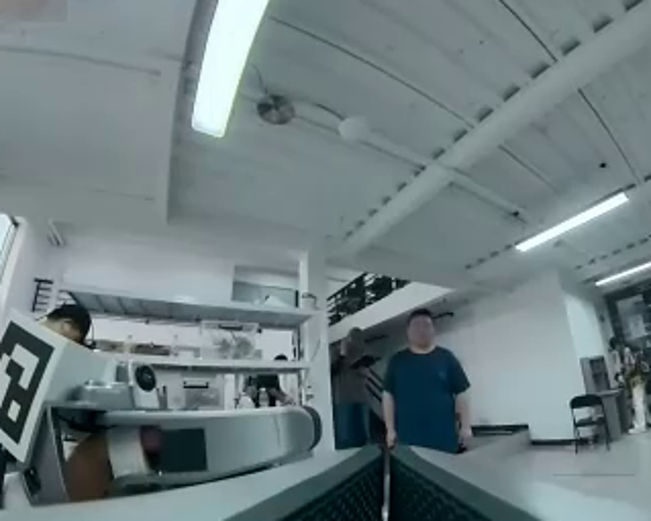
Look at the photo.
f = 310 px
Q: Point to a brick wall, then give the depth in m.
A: No brick wall visible.
Q: Depth estimate for the person at (423, 395), please. Answer in m. Digits only.
A: 1.88
